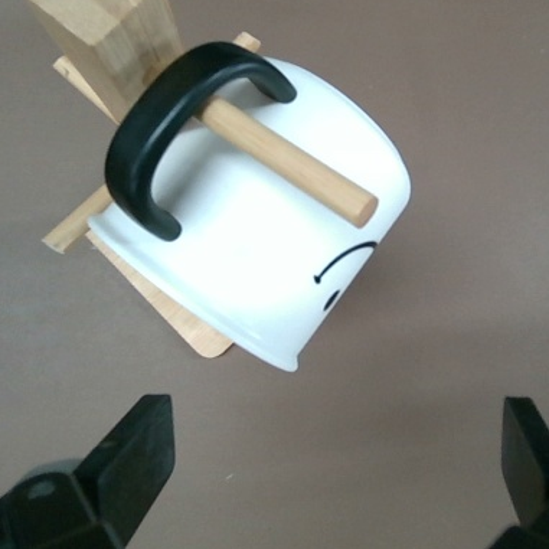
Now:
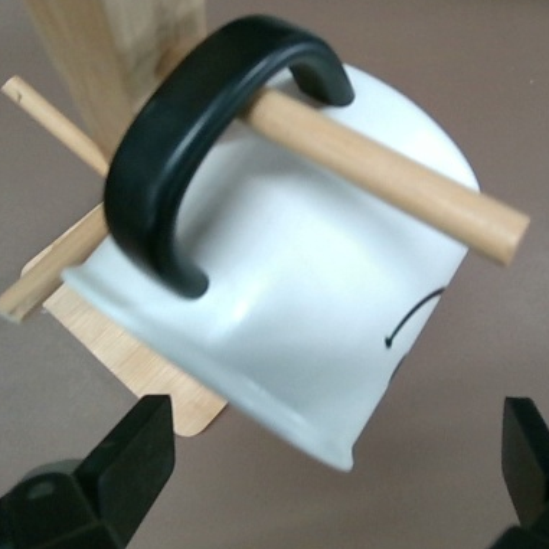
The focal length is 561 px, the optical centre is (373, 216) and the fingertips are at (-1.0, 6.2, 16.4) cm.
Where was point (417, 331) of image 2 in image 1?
[351, 274]
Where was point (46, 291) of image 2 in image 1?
[81, 231]
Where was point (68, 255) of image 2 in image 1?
[96, 206]
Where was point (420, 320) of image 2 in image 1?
[351, 266]
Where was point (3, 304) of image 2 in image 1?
[50, 239]
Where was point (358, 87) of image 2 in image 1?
[300, 87]
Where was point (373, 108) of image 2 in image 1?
[313, 103]
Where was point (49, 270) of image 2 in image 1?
[84, 214]
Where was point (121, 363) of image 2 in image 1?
[155, 294]
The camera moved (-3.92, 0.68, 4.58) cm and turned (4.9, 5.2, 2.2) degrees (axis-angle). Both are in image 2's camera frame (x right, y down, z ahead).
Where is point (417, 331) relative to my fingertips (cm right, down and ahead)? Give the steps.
Same point in image 1: (351, 274)
Lens distortion: small
Corrected for the turn = (351, 274) rotated by (-4.9, -5.2, -2.2) degrees = (302, 326)
Shift in x = 302 - 417 = -115 px
Pixels from centre = 302 - 373 = -71 px
Depth = (focal length × move right - pixels from centre × move ahead) / shift = (561 × (-3.92) - (-71) × 4.58) / (-115) = (-2199.12 - (-325.18)) / (-115) = -1873.94 / (-115) = 16.3 cm
Right of the camera = (x - centre x) × depth / focal length = (417 - 373) × 16.3 / 561 = 1.3 cm
Down from the camera = (y - centre y) × depth / focal length = (331 - 216) × 16.3 / 561 = 3.3 cm
From the fingertips = (right, down, depth) - fingertips = (1.3, 3.3, 16.3) - (-1.0, 6.2, 16.4) = (2.3, -2.9, -0.1) cm
Between the fingers? no
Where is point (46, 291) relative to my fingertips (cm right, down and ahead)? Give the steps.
Same point in image 1: (81, 231)
Lens distortion: small
Corrected for the turn = (81, 231) rotated by (-4.9, -5.2, -2.2) degrees = (12, 294)
Shift in x = 12 - 46 = -34 px
Pixels from centre = 12 - 373 = -361 px
Depth = (focal length × move right - pixels from centre × move ahead) / shift = (561 × (-3.92) - (-361) × 4.58) / (-34) = (-2199.12 - (-1653.38)) / (-34) = -545.74 / (-34) = 16.1 cm
Right of the camera = (x - centre x) × depth / focal length = (46 - 373) × 16.1 / 561 = -9.4 cm
Down from the camera = (y - centre y) × depth / focal length = (291 - 216) × 16.1 / 561 = 2.2 cm
From the fingertips = (right, down, depth) - fingertips = (-9.4, 2.2, 16.1) - (-1.0, 6.2, 16.4) = (-8.4, -4.0, -0.3) cm
Between the fingers? no
